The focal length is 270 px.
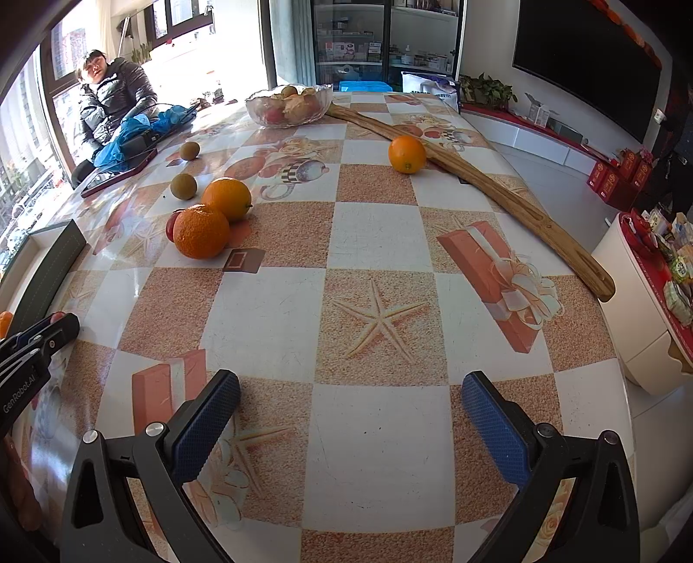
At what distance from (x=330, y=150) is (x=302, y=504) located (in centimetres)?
28.9

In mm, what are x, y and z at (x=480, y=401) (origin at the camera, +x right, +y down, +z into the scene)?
(51, 41, 90)

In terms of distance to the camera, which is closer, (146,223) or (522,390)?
(522,390)

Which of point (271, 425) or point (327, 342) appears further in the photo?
point (327, 342)

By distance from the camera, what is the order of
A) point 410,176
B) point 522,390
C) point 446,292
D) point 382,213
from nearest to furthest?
point 522,390 → point 446,292 → point 382,213 → point 410,176

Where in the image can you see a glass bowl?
(289, 105)

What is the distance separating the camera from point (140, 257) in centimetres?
16.3

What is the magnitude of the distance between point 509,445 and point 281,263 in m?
0.145

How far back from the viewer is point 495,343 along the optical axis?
12.3 centimetres

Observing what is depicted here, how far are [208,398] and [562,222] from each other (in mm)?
1678

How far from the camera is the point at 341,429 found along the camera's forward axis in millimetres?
102

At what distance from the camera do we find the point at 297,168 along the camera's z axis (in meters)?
0.224

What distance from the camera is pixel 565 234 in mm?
154

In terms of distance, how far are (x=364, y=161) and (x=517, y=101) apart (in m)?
2.176

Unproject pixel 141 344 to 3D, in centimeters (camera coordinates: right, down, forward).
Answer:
(-12.2, 2.8, 12.1)

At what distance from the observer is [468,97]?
142.5 centimetres

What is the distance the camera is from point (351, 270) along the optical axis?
0.151 metres

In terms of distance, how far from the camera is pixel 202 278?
0.150m
